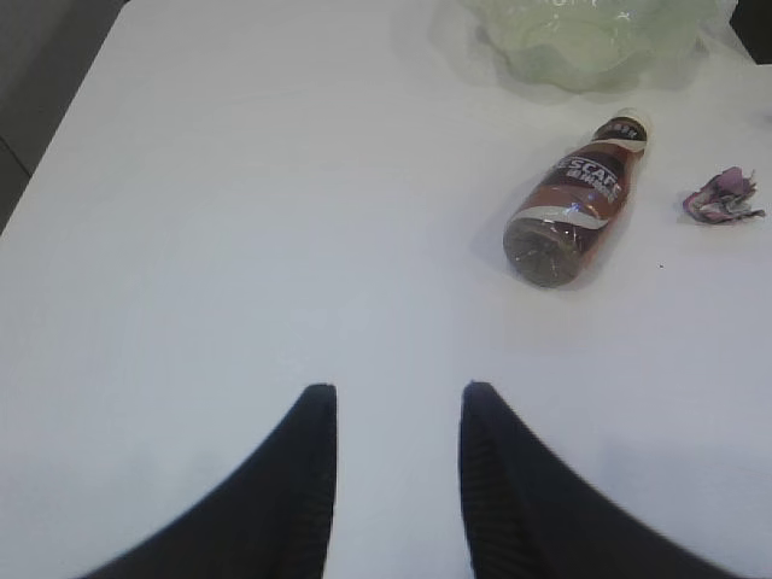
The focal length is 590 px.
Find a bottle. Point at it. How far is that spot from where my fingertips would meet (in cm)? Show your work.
Where the fingertips would meet: at (398, 425), depth ≈ 12.0 cm
Bottle: at (553, 234), depth ≈ 36.6 cm
Forward = object depth - fingertip depth = 36.6 - 12.0 = 24.6 cm
Right of the fingertips ≈ 10.0 cm
Down from the fingertips ≈ -5.3 cm
Distance = √(forward² + right² + down²) = √(24.6² + 10.0² + (-5.3)²) = 27.1 cm
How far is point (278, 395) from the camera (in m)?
0.37
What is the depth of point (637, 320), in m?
0.39
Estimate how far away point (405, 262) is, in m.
0.43
